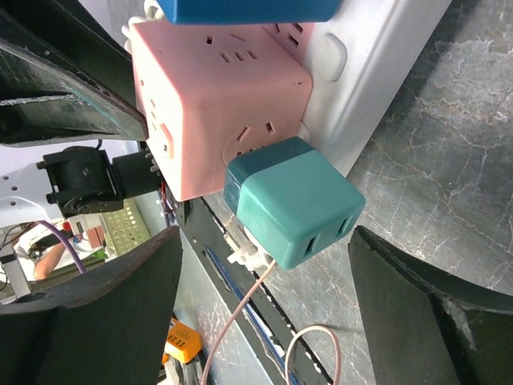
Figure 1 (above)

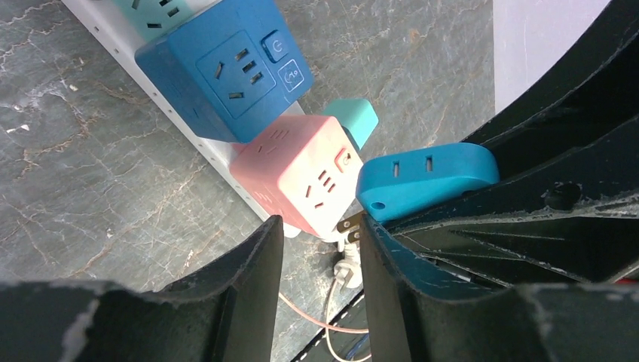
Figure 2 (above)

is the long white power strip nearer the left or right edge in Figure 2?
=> Left
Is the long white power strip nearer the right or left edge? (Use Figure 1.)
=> Right
